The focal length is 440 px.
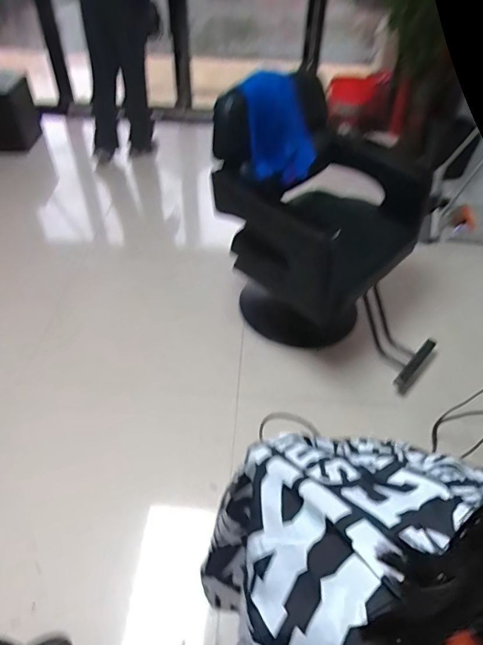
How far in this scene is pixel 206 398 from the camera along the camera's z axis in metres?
1.52

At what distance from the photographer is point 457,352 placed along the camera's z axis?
60.25 inches

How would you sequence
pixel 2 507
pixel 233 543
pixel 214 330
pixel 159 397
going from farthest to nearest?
1. pixel 214 330
2. pixel 159 397
3. pixel 2 507
4. pixel 233 543

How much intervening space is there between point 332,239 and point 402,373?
620mm

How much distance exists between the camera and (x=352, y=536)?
1.166ft

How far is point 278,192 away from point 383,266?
44.1 cm

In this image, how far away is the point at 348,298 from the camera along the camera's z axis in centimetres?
141.8

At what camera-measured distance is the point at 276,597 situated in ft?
1.25

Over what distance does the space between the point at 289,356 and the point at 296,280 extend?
0.36 m

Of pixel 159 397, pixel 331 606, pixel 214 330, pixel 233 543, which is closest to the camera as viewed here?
pixel 331 606

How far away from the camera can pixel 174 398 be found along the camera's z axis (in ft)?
5.03

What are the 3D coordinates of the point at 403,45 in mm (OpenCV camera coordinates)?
(807, -1379, 2175)

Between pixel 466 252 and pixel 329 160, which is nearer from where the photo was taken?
pixel 329 160

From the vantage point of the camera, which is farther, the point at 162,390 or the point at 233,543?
the point at 162,390

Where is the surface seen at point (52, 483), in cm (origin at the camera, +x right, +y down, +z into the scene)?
(-57.0, 48.6, 131.7)

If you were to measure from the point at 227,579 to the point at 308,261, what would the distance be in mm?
864

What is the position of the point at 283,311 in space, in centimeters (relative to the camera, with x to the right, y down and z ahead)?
(14.2, -3.9, 149.0)

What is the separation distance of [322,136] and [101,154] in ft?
5.22

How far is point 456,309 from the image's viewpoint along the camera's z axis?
1.59 metres

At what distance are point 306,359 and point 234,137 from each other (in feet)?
2.64

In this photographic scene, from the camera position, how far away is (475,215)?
6.967 ft

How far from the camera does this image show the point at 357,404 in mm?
1539

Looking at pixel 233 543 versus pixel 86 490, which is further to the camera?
pixel 86 490
